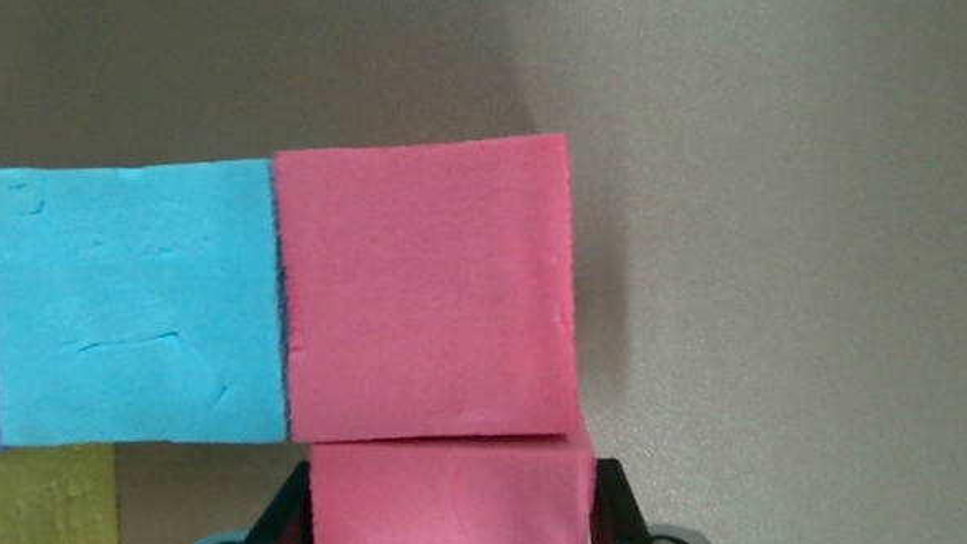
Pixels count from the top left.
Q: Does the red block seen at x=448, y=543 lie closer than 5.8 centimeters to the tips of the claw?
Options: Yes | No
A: Yes
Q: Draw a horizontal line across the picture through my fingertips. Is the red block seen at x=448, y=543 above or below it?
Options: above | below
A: below
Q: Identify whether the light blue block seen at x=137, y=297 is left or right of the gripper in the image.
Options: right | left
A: left
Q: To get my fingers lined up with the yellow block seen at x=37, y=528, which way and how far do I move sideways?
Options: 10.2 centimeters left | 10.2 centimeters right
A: 10.2 centimeters left
